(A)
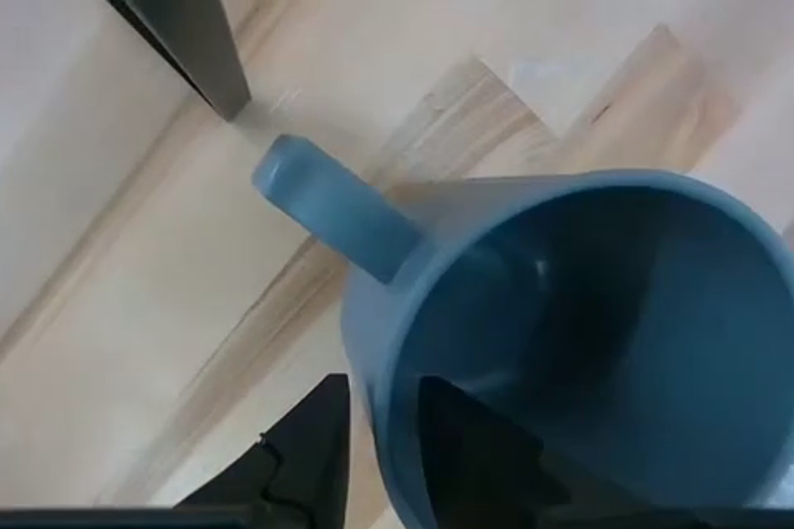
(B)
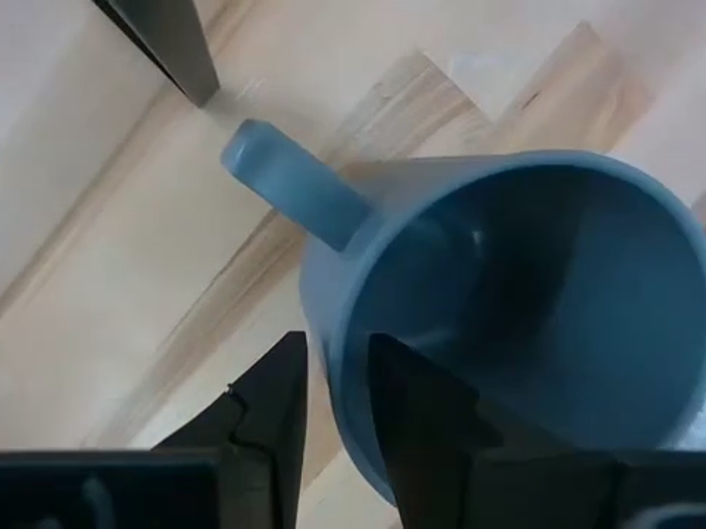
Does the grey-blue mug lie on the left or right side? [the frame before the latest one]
right
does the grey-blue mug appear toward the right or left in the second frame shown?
right
